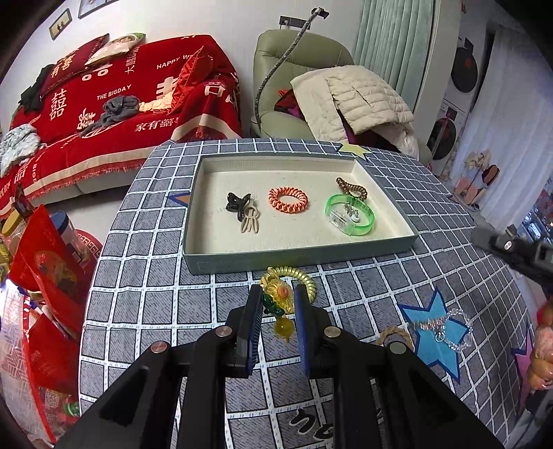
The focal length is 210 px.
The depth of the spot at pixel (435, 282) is 9.3in.
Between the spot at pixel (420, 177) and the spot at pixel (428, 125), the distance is 45.9in.
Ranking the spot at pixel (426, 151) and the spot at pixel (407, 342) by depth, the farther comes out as the spot at pixel (426, 151).
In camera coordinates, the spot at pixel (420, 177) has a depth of 18.7in.
